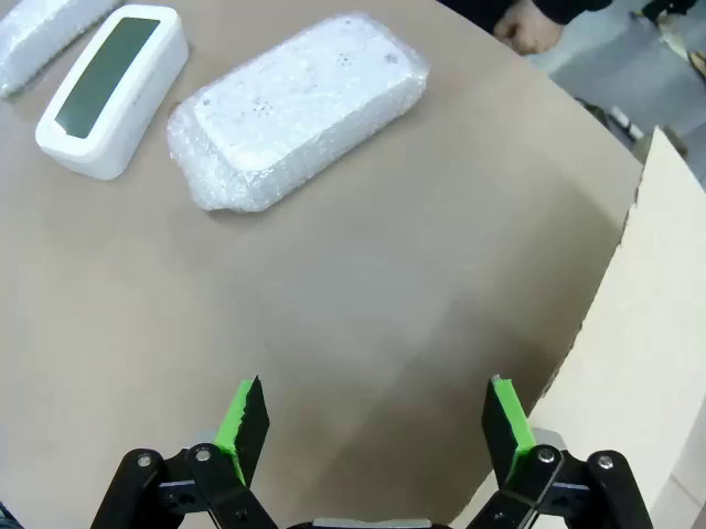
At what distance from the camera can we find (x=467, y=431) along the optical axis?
250 mm

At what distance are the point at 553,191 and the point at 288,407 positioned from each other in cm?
25.5

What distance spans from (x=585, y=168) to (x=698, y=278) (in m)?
0.16

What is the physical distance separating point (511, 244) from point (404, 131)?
0.374 ft

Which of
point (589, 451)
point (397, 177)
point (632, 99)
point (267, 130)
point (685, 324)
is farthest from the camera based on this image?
point (632, 99)

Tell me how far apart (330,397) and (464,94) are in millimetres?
253

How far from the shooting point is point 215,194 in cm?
21.9

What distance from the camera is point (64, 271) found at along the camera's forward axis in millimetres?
239

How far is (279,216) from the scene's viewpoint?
0.26 m

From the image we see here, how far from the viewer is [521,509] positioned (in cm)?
6.9

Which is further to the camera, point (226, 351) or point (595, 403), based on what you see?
point (226, 351)

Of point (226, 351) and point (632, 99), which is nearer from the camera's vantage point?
point (226, 351)

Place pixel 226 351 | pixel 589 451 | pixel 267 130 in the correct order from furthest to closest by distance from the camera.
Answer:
pixel 226 351 → pixel 267 130 → pixel 589 451

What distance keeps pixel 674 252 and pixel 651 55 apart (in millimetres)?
2271

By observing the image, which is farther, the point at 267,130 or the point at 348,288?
the point at 348,288

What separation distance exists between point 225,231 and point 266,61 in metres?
0.12

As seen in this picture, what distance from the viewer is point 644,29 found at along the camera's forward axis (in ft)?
5.00

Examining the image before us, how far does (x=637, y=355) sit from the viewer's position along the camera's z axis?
145 millimetres

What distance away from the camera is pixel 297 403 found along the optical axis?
24.3 cm

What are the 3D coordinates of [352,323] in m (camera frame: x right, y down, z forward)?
(-0.001, 0.032, 0.255)

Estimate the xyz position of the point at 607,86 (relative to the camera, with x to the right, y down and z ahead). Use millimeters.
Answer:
(1111, -823, 1366)

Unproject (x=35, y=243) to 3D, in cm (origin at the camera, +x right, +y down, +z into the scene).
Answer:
(-24.6, -2.4, 24.0)

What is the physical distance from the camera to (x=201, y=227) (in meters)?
0.26
